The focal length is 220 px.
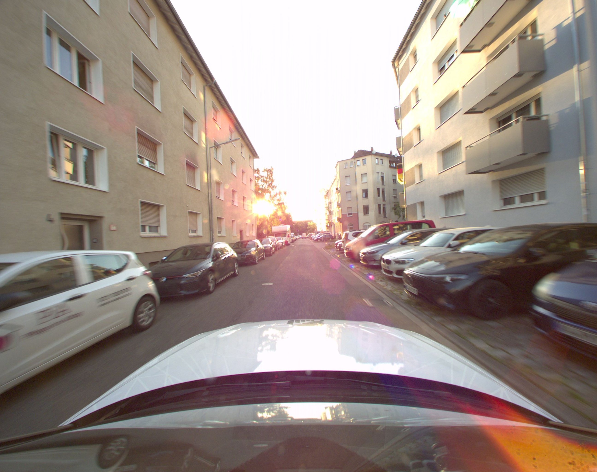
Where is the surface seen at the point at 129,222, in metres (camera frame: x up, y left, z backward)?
(0.46, 6.89, -8.88)

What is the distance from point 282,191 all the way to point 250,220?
20.1m

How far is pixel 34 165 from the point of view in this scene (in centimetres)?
582

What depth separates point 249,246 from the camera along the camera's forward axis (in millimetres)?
12720

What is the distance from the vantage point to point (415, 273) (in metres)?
4.36

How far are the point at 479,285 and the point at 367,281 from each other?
3474mm

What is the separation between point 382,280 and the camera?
692cm

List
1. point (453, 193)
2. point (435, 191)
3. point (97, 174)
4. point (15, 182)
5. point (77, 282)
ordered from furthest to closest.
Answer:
point (435, 191), point (453, 193), point (97, 174), point (15, 182), point (77, 282)

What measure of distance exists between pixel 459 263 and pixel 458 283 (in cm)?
42

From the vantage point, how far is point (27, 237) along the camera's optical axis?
18.3ft

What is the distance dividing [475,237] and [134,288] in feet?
23.0

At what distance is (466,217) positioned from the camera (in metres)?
12.0

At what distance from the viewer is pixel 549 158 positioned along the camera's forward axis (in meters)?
7.84

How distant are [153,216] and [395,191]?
4904 centimetres

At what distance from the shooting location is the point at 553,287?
8.59 feet

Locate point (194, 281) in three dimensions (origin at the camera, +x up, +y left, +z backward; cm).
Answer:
(-120, 278, -574)

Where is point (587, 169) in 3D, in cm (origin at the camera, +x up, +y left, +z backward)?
(197, -868, -679)

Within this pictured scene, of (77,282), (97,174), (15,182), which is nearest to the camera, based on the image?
(77,282)

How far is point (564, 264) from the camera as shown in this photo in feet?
9.63

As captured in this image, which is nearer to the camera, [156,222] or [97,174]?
[97,174]

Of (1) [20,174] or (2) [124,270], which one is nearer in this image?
(2) [124,270]

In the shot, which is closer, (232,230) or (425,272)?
(425,272)

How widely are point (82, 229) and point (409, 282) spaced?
1083 cm
